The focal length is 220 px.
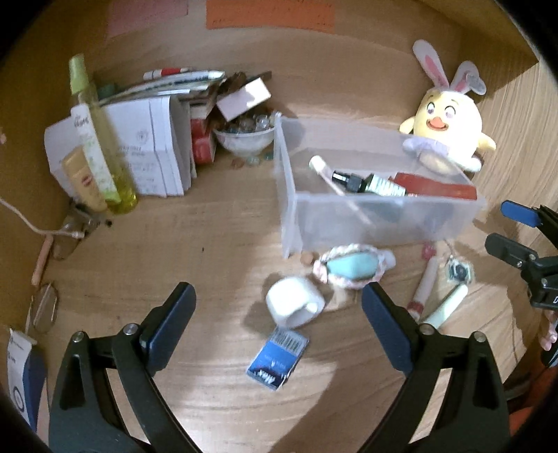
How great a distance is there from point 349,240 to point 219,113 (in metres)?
0.249

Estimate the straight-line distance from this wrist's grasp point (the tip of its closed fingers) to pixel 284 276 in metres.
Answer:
0.062

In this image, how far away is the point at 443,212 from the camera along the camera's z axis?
17.6cm

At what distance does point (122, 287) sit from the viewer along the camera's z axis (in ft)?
0.549

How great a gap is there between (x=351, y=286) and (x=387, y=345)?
0.098 meters

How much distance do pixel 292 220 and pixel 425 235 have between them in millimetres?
167

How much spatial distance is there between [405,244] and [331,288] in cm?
11.8

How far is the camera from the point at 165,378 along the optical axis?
119 mm

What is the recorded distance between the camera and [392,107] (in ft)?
1.158

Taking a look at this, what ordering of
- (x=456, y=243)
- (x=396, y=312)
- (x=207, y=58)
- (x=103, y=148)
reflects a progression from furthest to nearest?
(x=207, y=58) → (x=456, y=243) → (x=103, y=148) → (x=396, y=312)

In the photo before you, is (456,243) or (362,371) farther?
(456,243)

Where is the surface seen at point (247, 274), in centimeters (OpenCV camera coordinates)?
(-2.9, 4.5, 19.1)

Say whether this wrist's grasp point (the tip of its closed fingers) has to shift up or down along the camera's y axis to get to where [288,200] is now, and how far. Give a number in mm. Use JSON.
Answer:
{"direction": "up", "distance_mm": 52}

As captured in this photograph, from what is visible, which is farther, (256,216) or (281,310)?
(256,216)

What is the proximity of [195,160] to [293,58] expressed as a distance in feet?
0.766

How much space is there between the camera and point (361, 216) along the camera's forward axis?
0.170 metres

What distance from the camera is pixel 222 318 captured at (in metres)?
0.161

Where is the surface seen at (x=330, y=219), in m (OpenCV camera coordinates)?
(0.041, -0.005, 0.169)

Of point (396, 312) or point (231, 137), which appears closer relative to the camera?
point (396, 312)

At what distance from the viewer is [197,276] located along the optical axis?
0.611 ft

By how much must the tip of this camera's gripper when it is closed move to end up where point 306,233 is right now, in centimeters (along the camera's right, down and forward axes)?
(2.4, -2.8, 5.0)

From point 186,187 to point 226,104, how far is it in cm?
12.7

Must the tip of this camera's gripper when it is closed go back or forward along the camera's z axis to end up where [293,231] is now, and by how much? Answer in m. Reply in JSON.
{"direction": "forward", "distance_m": 0.046}

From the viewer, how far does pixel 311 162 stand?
0.286m

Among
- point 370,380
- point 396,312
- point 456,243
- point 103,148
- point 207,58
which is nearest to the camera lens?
point 396,312

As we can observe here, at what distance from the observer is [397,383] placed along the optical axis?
12.0 centimetres

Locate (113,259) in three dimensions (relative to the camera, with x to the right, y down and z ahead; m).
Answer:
(-0.187, 0.039, 0.188)
